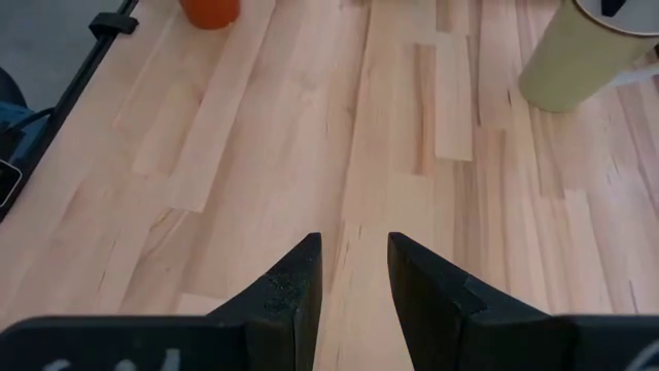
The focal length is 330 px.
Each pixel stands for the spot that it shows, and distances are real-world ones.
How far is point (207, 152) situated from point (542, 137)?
1.258 ft

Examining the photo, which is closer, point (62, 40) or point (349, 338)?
point (349, 338)

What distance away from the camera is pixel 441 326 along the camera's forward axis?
6.9cm

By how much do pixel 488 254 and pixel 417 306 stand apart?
0.28m

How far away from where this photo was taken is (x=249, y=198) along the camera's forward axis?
1.138 feet

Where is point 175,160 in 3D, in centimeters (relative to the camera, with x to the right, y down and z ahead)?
(-16.6, -3.2, 36.5)

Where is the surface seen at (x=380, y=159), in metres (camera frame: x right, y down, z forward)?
(0.059, -0.033, 0.370)

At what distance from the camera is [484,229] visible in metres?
0.34

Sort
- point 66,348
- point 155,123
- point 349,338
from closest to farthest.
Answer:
1. point 66,348
2. point 349,338
3. point 155,123

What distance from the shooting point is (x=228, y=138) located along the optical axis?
0.38 m

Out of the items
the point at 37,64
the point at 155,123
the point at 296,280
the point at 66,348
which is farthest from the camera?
the point at 37,64

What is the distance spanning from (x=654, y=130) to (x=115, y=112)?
2.089ft

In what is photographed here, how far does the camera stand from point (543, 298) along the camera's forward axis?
1.009 feet

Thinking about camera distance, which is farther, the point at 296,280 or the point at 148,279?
the point at 148,279

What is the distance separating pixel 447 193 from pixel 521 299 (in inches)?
4.72

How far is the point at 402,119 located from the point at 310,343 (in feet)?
1.15

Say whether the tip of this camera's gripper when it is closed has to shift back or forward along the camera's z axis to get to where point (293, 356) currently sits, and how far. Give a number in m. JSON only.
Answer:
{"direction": "back", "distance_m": 0.048}

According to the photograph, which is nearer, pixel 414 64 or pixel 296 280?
pixel 296 280

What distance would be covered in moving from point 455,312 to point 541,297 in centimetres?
31.0

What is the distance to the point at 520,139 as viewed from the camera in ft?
1.26

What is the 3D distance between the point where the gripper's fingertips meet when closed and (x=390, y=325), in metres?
0.22

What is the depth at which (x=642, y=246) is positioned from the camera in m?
0.33

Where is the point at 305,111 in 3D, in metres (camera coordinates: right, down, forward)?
(-0.026, -0.092, 0.397)

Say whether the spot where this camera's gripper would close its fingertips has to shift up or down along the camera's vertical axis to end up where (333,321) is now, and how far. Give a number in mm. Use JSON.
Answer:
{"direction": "down", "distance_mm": 98}

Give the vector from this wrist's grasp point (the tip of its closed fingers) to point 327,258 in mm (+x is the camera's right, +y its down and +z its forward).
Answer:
(-10, 47, 212)

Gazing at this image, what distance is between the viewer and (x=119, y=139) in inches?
14.80

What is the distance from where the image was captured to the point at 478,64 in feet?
1.43
